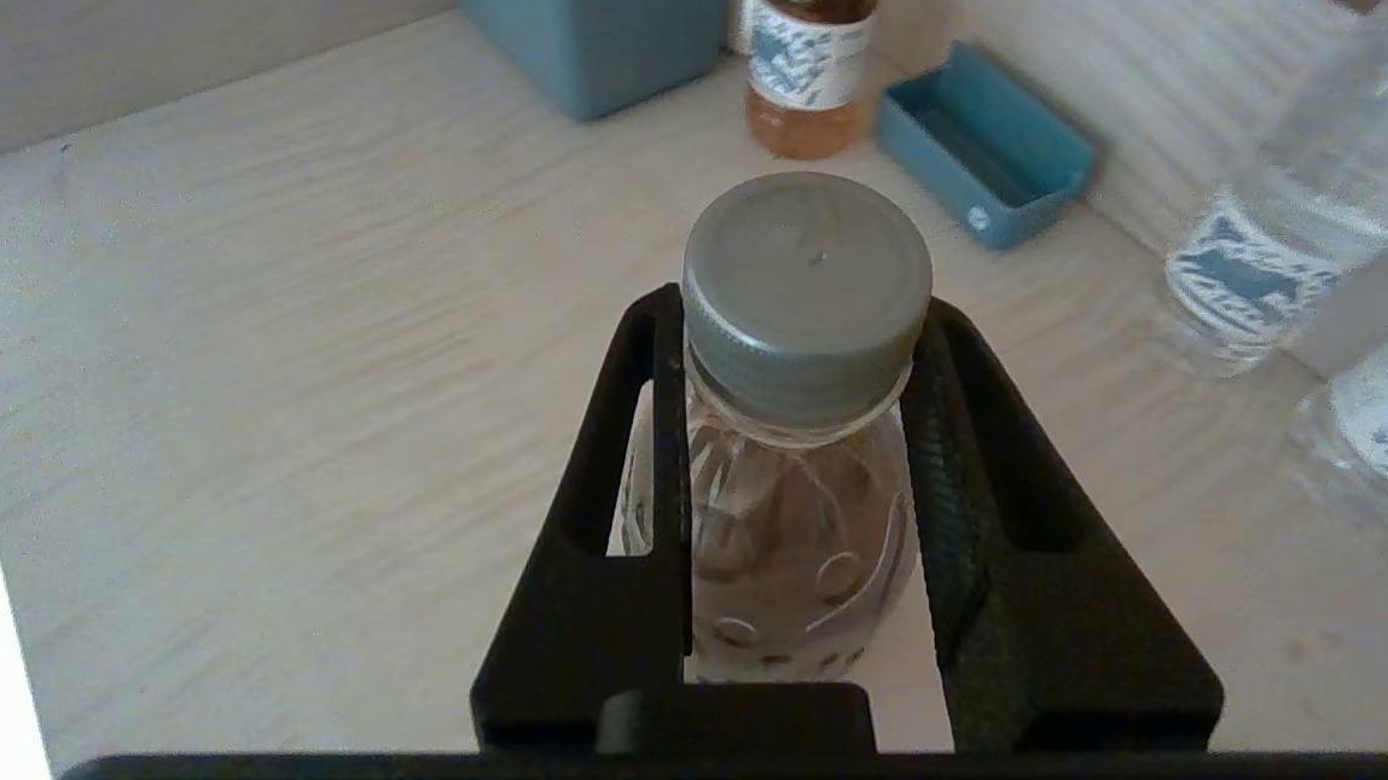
[request] Please work out how wide the small blue tray is. Answer in inches. No need to be exact.
[reply] approx. 3 inches
